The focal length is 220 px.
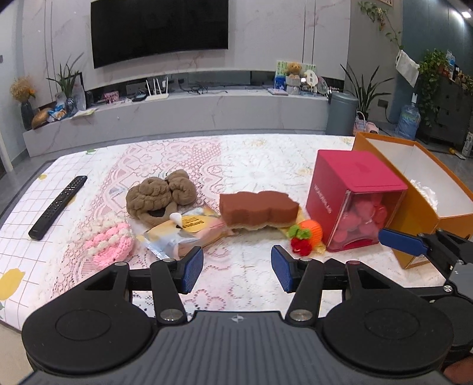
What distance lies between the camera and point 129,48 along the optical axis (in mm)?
1382

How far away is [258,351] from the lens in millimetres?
50

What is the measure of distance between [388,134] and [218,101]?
6.414ft

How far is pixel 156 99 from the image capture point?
160.4cm

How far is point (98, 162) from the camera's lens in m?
0.571

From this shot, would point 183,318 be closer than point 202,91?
Yes

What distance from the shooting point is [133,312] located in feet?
0.202

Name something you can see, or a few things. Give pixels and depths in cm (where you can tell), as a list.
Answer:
- red box (355, 201): 27.4 cm
- lace cloth (236, 165)

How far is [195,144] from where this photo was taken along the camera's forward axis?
625 millimetres

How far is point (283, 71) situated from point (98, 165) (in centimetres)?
177.2

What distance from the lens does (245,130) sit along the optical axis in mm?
1818

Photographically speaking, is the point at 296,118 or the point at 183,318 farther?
the point at 296,118

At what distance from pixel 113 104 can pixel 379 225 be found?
6.915ft

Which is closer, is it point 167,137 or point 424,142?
point 167,137

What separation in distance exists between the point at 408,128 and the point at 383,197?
2.594 metres

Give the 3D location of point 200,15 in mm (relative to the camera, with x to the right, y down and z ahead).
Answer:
(-306, -1464, 1304)

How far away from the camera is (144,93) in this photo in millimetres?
1709

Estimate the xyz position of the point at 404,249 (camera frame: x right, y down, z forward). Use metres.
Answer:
(0.159, 0.048, 0.166)
